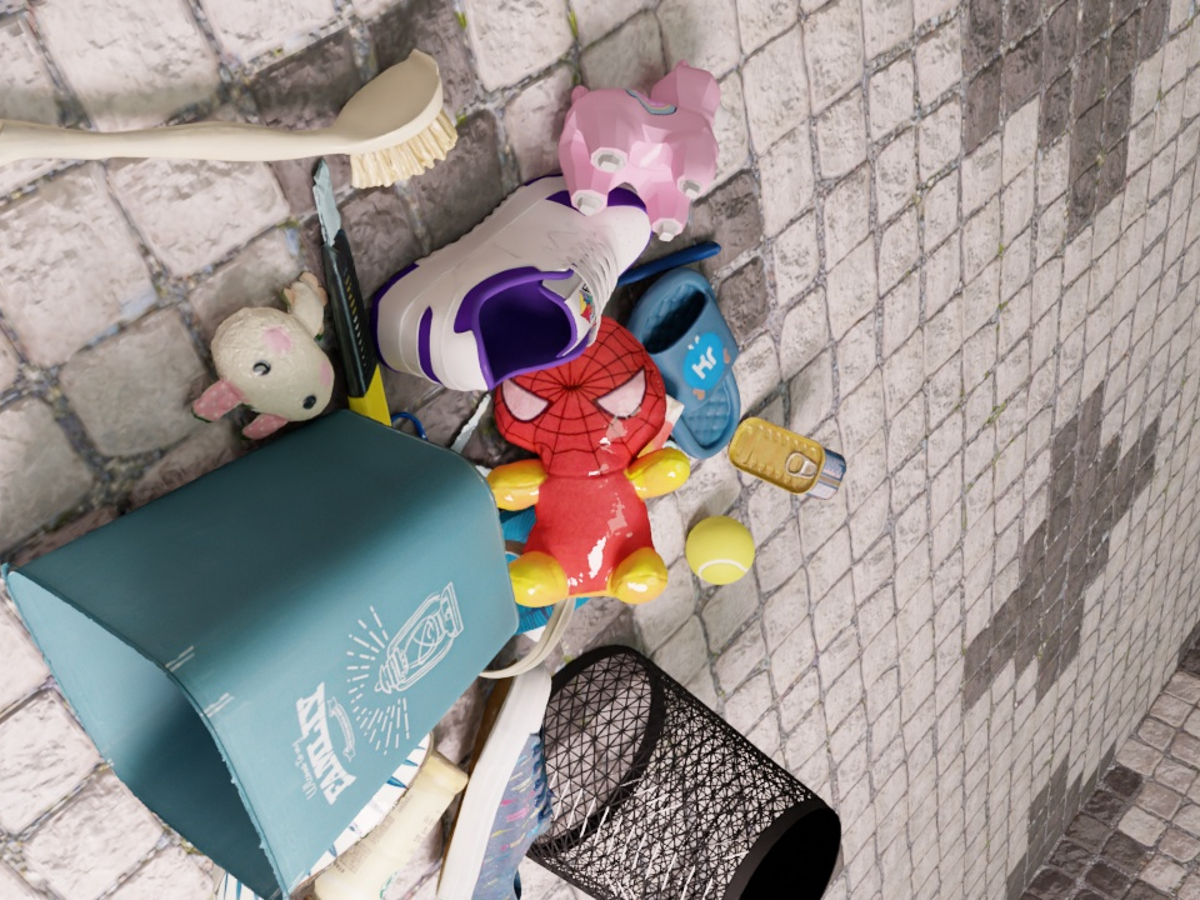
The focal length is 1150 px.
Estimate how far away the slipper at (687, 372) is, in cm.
97.6
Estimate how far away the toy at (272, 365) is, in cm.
68.5
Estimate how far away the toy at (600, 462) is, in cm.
84.0
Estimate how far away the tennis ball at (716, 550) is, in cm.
109.1
